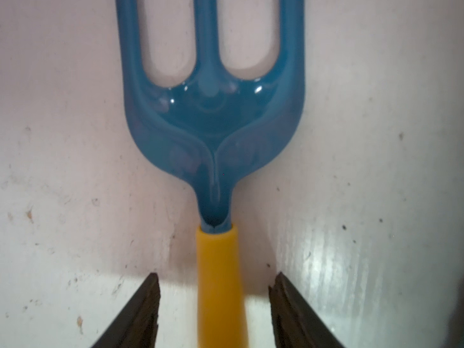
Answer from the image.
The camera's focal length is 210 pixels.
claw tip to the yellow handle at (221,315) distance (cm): 1
